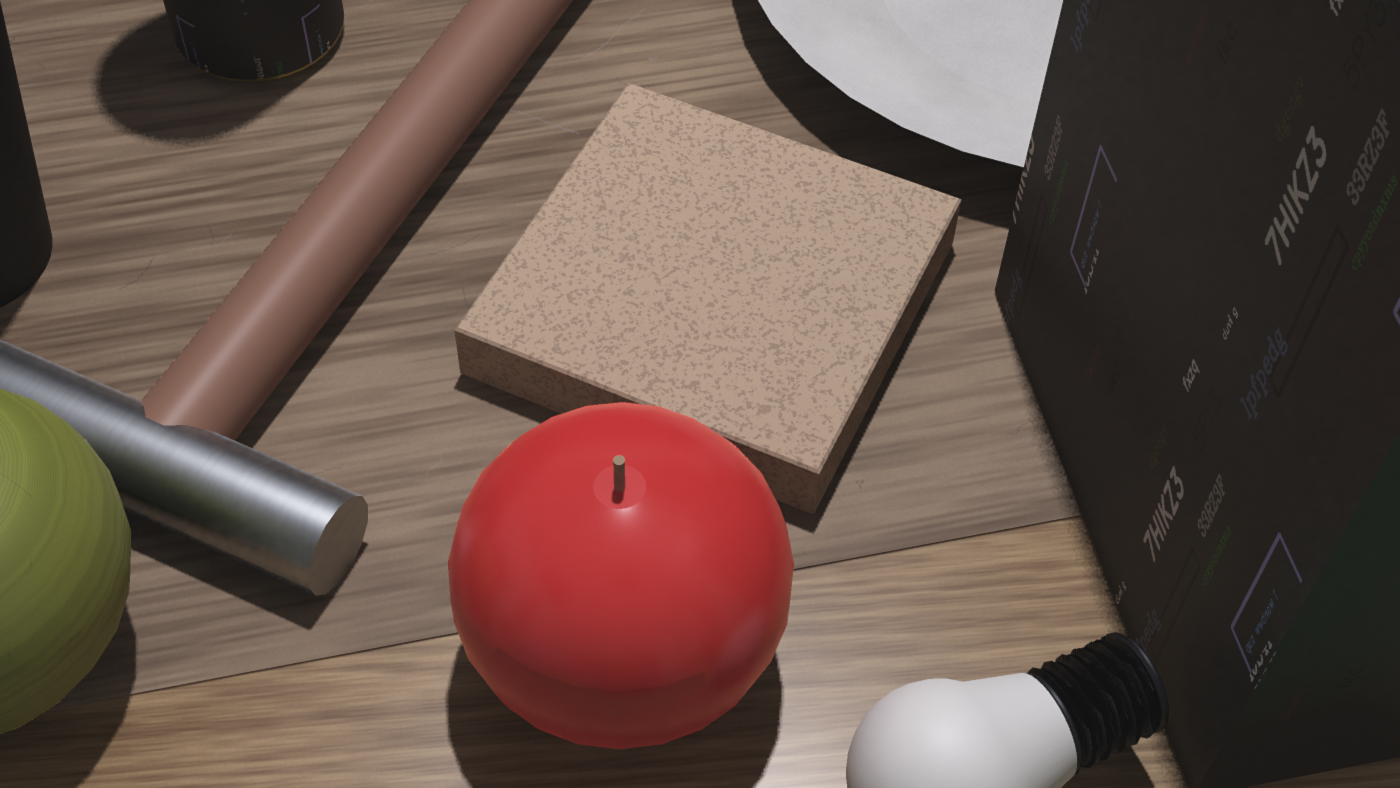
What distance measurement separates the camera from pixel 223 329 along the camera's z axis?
1.583ft

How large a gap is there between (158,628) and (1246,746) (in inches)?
10.29

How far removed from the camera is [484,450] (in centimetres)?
49.3

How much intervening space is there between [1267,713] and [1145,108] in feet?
0.442

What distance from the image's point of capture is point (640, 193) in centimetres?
52.1

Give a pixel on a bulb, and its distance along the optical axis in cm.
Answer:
(1012, 723), 40.8 cm

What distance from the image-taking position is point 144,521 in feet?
1.565

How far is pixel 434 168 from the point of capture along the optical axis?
1.749ft

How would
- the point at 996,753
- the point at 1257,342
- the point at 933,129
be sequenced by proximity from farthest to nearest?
the point at 933,129, the point at 996,753, the point at 1257,342

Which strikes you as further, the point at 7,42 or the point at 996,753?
the point at 7,42

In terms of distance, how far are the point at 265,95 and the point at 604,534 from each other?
241 millimetres

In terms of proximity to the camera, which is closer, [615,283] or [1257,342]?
[1257,342]

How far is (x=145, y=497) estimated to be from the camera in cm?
45.8

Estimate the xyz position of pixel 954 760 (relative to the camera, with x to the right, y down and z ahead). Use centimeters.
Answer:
(5.5, 7.9, 39.8)

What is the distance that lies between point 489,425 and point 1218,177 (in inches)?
8.27

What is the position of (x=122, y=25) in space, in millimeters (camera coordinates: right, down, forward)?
(-182, -116, 586)

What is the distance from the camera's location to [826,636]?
46.3 cm

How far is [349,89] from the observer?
0.571 metres
